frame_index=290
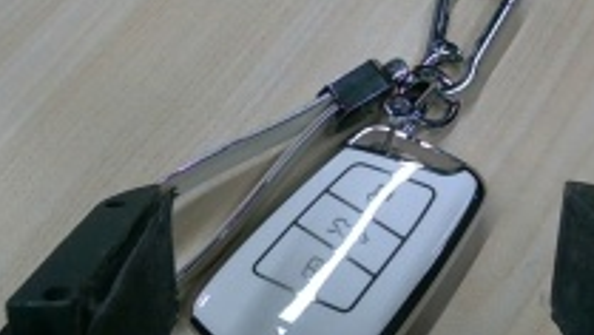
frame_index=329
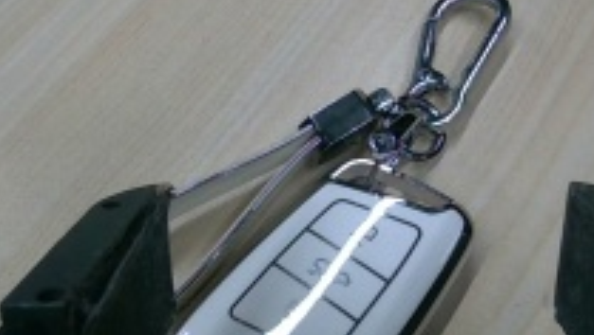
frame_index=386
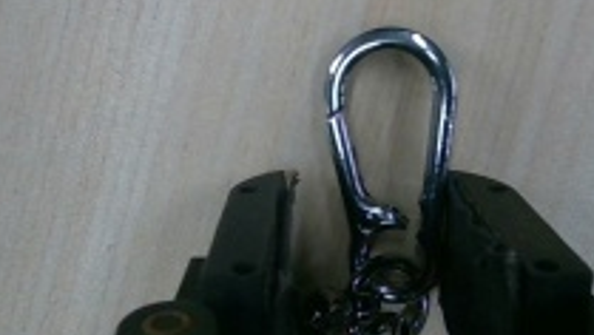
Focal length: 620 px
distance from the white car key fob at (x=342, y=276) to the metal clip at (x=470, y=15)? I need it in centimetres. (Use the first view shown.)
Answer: 8.8
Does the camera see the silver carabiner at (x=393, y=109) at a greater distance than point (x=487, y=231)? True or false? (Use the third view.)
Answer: true
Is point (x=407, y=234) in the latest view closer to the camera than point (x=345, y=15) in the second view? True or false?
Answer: true
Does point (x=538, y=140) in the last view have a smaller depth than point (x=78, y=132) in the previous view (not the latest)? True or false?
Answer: true
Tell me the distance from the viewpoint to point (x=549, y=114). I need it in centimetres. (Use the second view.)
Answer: 15.4
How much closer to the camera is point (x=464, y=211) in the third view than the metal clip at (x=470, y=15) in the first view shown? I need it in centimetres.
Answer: 8.9
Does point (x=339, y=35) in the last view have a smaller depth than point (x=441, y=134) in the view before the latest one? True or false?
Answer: true
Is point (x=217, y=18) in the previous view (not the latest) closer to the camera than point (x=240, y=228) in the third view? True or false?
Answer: false
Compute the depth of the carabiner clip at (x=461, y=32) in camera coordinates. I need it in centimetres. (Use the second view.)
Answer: 16.8
